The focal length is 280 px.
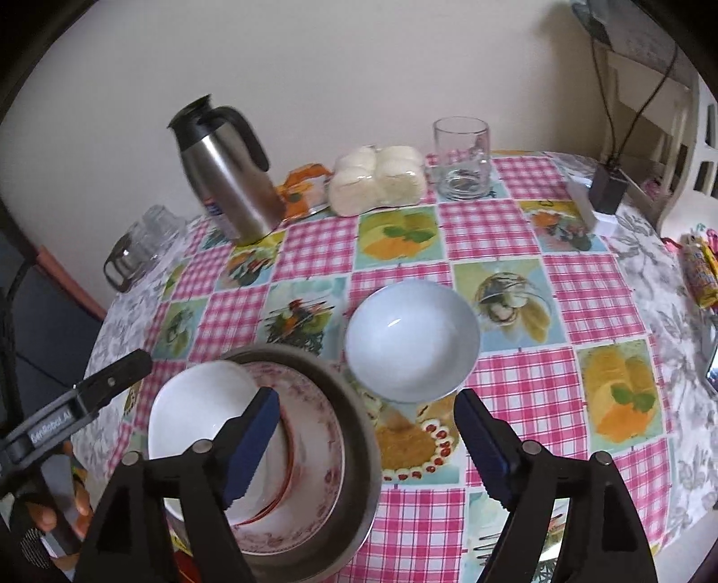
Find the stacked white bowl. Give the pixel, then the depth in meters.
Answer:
(198, 413), 0.167 meters

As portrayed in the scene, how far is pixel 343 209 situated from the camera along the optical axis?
393mm

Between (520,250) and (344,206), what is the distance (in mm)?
255

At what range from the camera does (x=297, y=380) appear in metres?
0.236

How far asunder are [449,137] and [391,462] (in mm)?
384

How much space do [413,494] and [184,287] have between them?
50.1cm

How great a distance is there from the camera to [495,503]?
174mm

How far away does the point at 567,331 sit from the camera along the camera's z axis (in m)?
0.232

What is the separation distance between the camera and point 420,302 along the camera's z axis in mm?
255

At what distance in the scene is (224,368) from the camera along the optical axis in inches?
6.33

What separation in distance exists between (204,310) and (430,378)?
36.0 centimetres

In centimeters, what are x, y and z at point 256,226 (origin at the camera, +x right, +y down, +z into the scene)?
(-18.5, -15.5, 43.1)

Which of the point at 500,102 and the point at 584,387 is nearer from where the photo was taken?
the point at 584,387

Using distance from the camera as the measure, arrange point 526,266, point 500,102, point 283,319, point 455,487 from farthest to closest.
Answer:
point 500,102
point 283,319
point 526,266
point 455,487

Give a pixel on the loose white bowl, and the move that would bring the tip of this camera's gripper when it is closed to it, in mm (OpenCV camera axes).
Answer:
(413, 341), offset (46, -12, 130)

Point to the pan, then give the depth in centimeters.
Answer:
(355, 449), 19.4 centimeters

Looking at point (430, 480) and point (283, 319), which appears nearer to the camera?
point (430, 480)

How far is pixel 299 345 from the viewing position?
31.0 centimetres

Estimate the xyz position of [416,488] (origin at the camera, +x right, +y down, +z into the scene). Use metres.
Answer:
(0.045, 0.149, 0.202)

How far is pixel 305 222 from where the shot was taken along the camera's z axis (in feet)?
1.429
